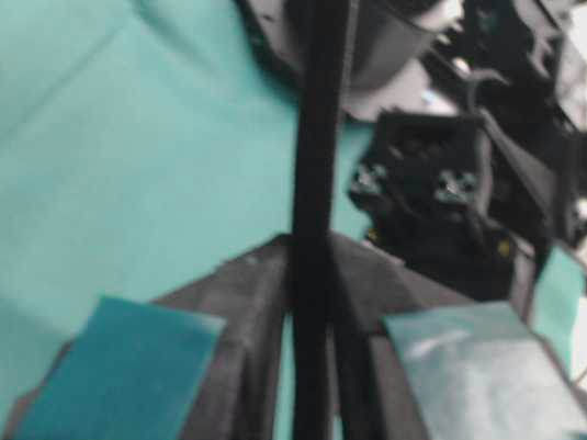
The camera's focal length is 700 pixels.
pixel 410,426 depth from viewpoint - 0.068 metres.
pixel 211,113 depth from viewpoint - 0.515 metres.
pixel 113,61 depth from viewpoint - 0.482 metres.
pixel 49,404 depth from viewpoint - 0.070 metres.
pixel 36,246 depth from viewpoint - 0.364 metres.
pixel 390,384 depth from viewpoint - 0.075 metres.
